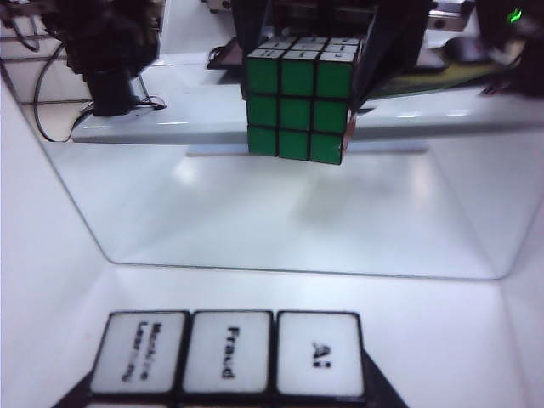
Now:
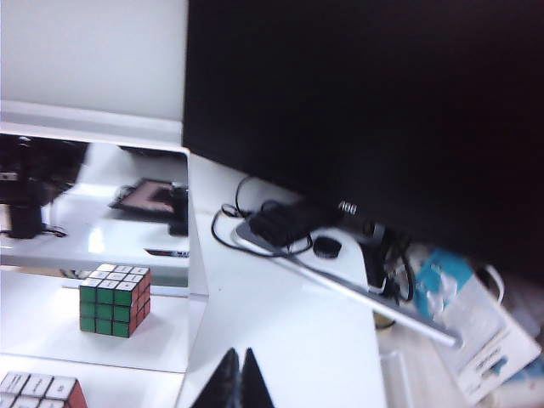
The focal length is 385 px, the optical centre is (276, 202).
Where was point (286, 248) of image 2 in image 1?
out of view
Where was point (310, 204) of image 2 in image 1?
out of view
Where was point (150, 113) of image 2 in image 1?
out of view
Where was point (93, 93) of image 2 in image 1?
out of view
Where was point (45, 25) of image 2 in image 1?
out of view
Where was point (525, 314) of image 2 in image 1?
out of view
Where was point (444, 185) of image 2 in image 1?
out of view
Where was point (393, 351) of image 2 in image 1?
out of view
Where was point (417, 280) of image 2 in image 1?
out of view
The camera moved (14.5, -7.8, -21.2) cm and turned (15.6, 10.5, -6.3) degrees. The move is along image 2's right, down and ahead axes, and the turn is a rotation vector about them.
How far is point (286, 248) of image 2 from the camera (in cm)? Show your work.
In image 1: out of view, so can't triangulate
Depth ≈ 54.1 cm
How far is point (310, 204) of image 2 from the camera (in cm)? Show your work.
In image 1: out of view, so can't triangulate
Depth ≈ 60.8 cm
